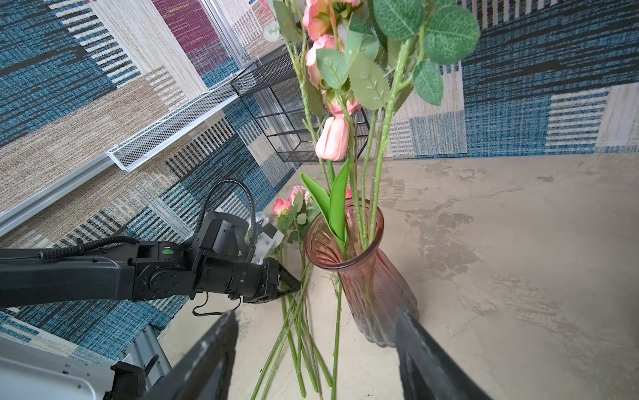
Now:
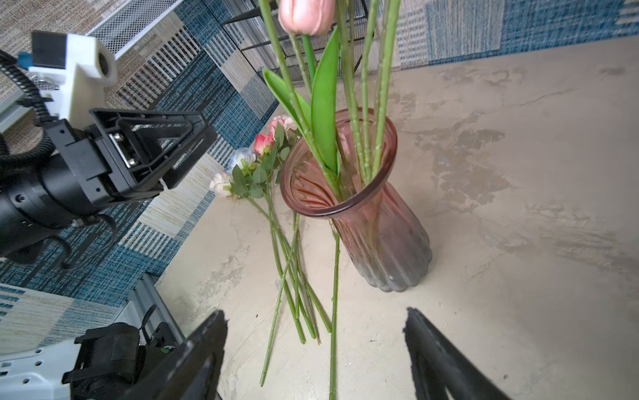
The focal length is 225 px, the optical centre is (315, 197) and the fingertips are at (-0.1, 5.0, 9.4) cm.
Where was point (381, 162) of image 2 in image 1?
[374, 235]
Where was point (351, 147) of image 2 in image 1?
[354, 223]
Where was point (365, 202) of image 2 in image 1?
[363, 262]
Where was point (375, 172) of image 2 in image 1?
[370, 241]
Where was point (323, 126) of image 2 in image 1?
[337, 211]
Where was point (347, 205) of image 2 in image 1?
[350, 263]
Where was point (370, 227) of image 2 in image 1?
[367, 283]
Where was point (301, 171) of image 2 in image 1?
[318, 237]
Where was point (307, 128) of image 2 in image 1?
[326, 211]
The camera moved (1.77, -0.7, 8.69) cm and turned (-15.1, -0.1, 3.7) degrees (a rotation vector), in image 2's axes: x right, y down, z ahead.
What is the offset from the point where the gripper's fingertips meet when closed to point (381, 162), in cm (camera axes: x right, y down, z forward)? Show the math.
Same point in image 1: (374, 235)
Lens distortion: small
Corrected for the turn = (374, 235) rotated by (15.1, 0.1, -3.7) degrees = (374, 171)
Disparity in y = 171 − 162 = 9 px, too small to triangulate
Depth ≈ 17.1 cm
Right of the camera ≈ 5.0 cm
Down from the camera ≈ -2.5 cm
Offset = (right, down, depth) − fingertips = (5.0, -2.5, 17.1) − (-0.1, 5.0, 9.4) = (5.1, -7.5, 7.7) cm
Would the fingertips close on that exact spot? no
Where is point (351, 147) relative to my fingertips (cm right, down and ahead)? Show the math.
Same point in image 1: (354, 223)
Lens distortion: small, but non-square pixels can throw off triangulation
Depth ≈ 20.3 cm
Right of the camera ≈ 3.2 cm
Down from the camera ≈ -4.2 cm
Offset = (right, down, depth) − fingertips = (3.2, -4.2, 20.3) − (-0.1, 5.0, 9.4) = (3.3, -9.2, 10.9) cm
Would the fingertips close on that exact spot? no
